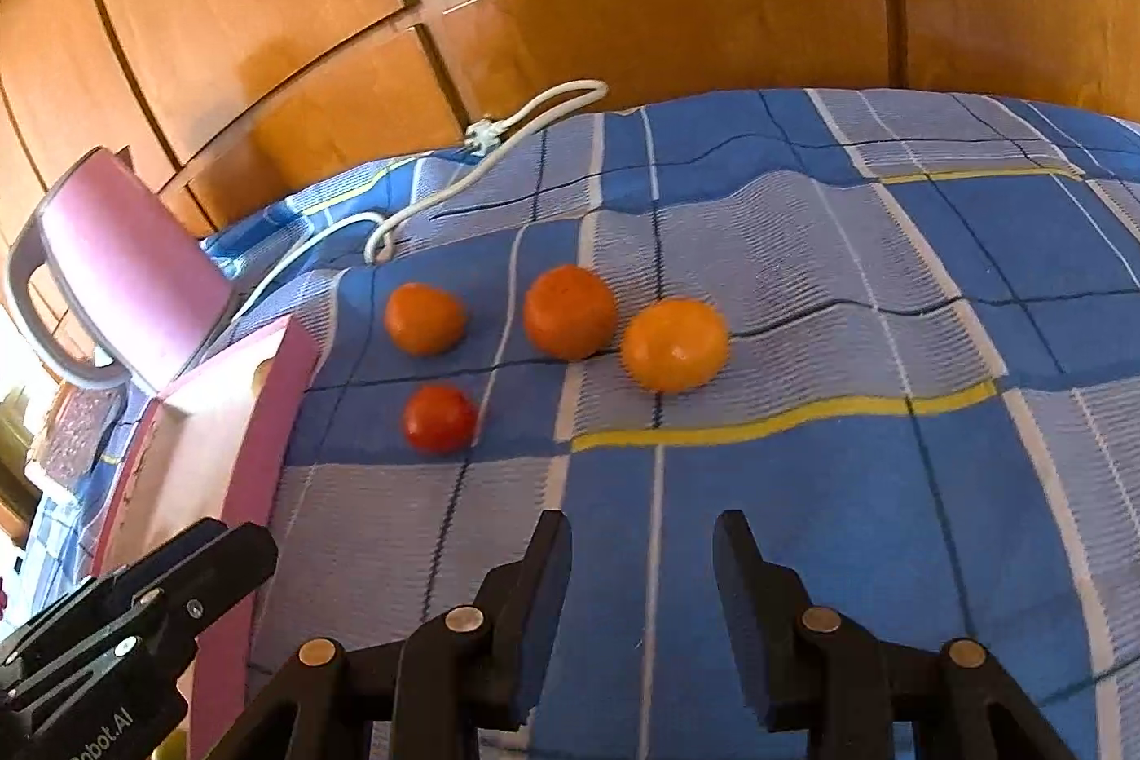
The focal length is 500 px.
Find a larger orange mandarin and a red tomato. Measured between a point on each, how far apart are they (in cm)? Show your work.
Larger orange mandarin: at (568, 311), depth ≈ 19.6 cm
Red tomato: at (437, 414), depth ≈ 18.4 cm
Difference in the image plane ≈ 6.5 cm
Depth difference = 19.6 - 18.4 = 1.2 cm
Total distance = √(difference in the image plane² + depth difference²) = √(6.5² + 1.2²) = 6.6 cm
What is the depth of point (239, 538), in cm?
10.6
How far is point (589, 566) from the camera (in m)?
0.151
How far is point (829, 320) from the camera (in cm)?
18.9
